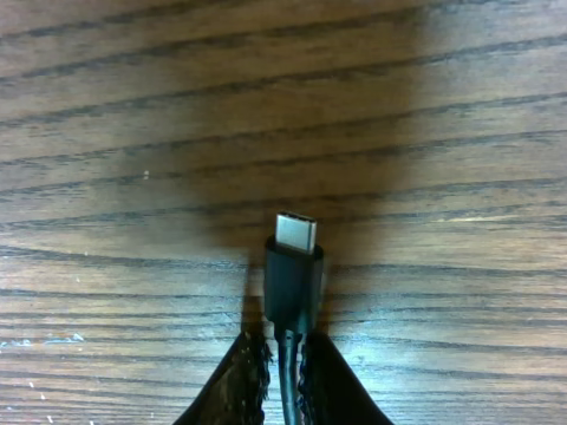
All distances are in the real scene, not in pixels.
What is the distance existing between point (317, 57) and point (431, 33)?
0.76 inches

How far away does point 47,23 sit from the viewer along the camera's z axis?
6.6 cm

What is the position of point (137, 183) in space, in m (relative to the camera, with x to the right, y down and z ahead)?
(-0.030, -0.006, 0.079)

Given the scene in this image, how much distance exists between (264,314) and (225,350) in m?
0.02

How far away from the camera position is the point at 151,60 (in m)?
0.07

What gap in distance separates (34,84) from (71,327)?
0.06 m

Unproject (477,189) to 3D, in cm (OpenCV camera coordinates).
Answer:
(3.8, -0.5, 7.4)

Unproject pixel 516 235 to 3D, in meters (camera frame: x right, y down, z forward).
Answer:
(0.049, 0.005, 0.079)

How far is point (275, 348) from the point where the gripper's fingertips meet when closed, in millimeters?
4

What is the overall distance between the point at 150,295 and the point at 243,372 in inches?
1.33

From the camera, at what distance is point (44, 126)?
0.07 m

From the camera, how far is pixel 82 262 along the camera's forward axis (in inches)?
3.50

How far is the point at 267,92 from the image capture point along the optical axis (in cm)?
6.9

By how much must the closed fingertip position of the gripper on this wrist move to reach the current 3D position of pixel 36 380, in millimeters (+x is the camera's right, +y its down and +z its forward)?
(-72, 13, 14)

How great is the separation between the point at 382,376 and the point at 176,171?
73mm

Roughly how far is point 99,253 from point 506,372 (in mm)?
104

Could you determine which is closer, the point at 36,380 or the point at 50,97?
the point at 50,97

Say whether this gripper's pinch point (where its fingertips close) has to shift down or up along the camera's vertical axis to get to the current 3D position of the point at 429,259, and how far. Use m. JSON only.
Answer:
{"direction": "up", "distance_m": 0.024}

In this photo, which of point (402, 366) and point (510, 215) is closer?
point (510, 215)

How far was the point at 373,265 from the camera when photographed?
84mm

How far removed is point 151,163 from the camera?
77 mm

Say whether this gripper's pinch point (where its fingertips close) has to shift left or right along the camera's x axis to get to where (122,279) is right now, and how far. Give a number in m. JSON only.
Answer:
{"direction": "left", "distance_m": 0.040}

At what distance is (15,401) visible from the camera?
11.4cm

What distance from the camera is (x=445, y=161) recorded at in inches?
2.85
